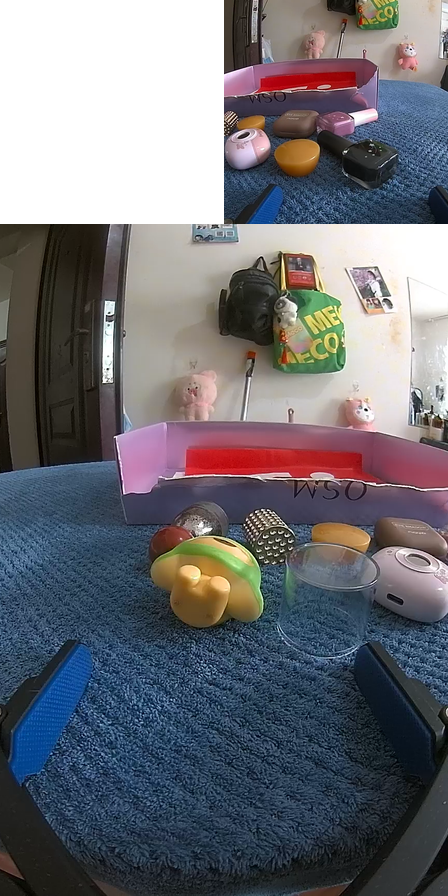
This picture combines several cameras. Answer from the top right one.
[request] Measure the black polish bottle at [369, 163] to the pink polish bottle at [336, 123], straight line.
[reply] 7.6 cm
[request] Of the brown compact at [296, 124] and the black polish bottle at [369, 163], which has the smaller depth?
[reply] the black polish bottle
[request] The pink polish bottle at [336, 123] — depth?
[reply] 18.1 cm
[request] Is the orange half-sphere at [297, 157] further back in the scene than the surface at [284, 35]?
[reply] nope
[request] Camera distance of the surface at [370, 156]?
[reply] 12.0 cm
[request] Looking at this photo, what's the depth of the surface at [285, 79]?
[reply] 44.1 cm
